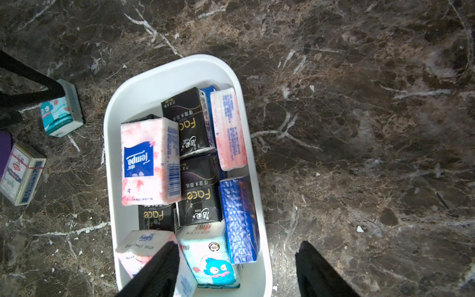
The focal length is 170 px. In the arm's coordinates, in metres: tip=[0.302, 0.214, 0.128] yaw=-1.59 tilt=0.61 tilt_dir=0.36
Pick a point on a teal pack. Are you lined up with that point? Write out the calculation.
Teal pack: pixel (201, 239)
Where the gripper would land if it went straight down: (253, 216)
Error right in the image: about -0.051 m
Error up in the image: about -0.023 m
Image right, in the arm's axes = (cos(yaw), sin(yaw)) = (cos(-1.59), sin(-1.59)) = (-0.019, -1.000)
Image up, in the arm's axes = (-sin(yaw), cos(yaw)) = (1.000, -0.019)
Move = error right * image right + error up * image up = -0.051 * (-0.019, -1.000) + (-0.023) * (1.000, -0.019) = (-0.022, 0.051) m
Goal = tip + move = (0.302, 0.214) + (-0.022, 0.051) = (0.280, 0.265) m
Length of the move = sqrt((-0.022)^2 + 0.051^2) = 0.056 m
Lined up (within 0.02 m)? 0.056 >= 0.02, so no
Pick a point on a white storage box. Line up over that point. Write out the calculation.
White storage box: pixel (198, 70)
Where the gripper would land if it went straight down: (253, 216)
Error right in the image: about -0.058 m
Error up in the image: about 0.140 m
Image right, in the arm's axes = (cos(yaw), sin(yaw)) = (cos(-1.59), sin(-1.59)) = (-0.019, -1.000)
Image up, in the arm's axes = (-sin(yaw), cos(yaw)) = (1.000, -0.019)
Move = error right * image right + error up * image up = -0.058 * (-0.019, -1.000) + 0.140 * (1.000, -0.019) = (0.141, 0.055) m
Goal = tip + move = (0.302, 0.214) + (0.141, 0.055) = (0.443, 0.269) m
Length of the move = sqrt(0.141^2 + 0.055^2) = 0.151 m
Lined up already (within 0.02 m)? 0.151 >= 0.02, so no
